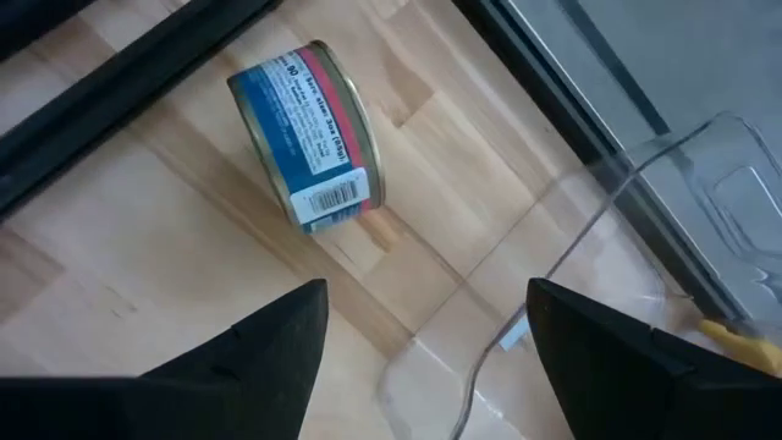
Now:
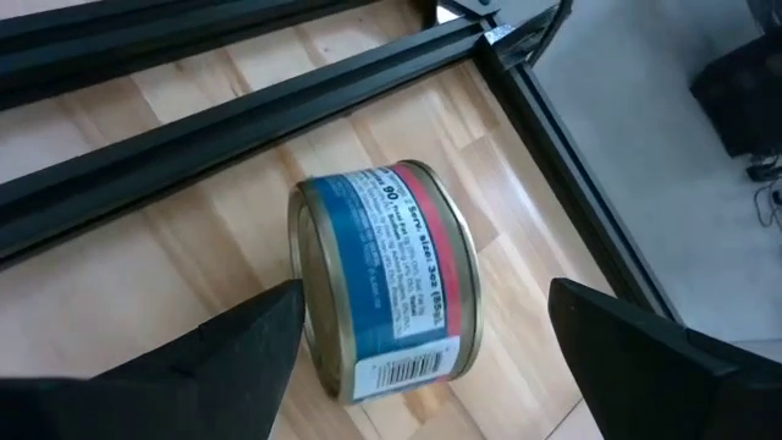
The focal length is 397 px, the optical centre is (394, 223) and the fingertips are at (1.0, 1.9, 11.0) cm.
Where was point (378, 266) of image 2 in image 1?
[288, 126]
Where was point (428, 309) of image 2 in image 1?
[332, 151]
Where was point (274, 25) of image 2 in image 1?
out of view
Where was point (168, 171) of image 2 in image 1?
[134, 91]
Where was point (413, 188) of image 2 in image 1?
[310, 63]
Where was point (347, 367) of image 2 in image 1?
[286, 200]
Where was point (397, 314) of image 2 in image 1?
[310, 157]
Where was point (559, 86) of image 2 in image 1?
out of view
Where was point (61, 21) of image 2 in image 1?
out of view
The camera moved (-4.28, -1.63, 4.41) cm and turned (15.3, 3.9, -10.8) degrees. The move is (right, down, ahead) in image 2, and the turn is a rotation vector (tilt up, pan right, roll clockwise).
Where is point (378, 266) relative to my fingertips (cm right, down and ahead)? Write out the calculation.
Same point in image 1: (288, 126)
Lens distortion: small
Without the rotation = (288, 126) rotated by (-15.3, -3.9, 10.8) degrees = (273, 212)
Disparity in x = 273 - 378 = -105 px
Pixels from centre = 273 - 394 = -121 px
Depth = (focal length * move right - pixels from centre * move ahead) / disparity = (397 * (-4.28) - (-121) * 4.41) / (-105) = (-1699.16 - (-533.61)) / (-105) = -1165.55 / (-105) = 11.1 cm
Right of the camera = (x - centre x) * depth / focal length = (378 - 394) * 11.1 / 397 = -0.4 cm
Down from the camera = (y - centre y) * depth / focal length = (266 - 223) * 11.1 / 397 = 1.2 cm
Offset = (right, down, depth) - fingertips = (-0.4, 1.2, 11.1) - (1.0, 1.9, 11.0) = (-1.4, -0.7, 0.1) cm
Between the fingers? yes
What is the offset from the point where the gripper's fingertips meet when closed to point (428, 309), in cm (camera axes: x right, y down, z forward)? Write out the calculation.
Same point in image 1: (332, 151)
Lens distortion: small
Without the rotation = (332, 151) rotated by (-15.3, -3.9, 10.8) degrees = (310, 244)
Disparity in x = 310 - 428 = -118 px
Pixels from centre = 310 - 394 = -84 px
Depth = (focal length * move right - pixels from centre * move ahead) / disparity = (397 * (-4.28) - (-84) * 4.41) / (-118) = (-1699.16 - (-370.44)) / (-118) = -1328.72 / (-118) = 11.3 cm
Right of the camera = (x - centre x) * depth / focal length = (428 - 394) * 11.3 / 397 = 1.0 cm
Down from the camera = (y - centre y) * depth / focal length = (309 - 223) * 11.3 / 397 = 2.4 cm
Offset = (right, down, depth) - fingertips = (1.0, 2.4, 11.3) - (1.0, 1.9, 11.0) = (0.0, 0.5, 0.3) cm
Between the fingers? yes
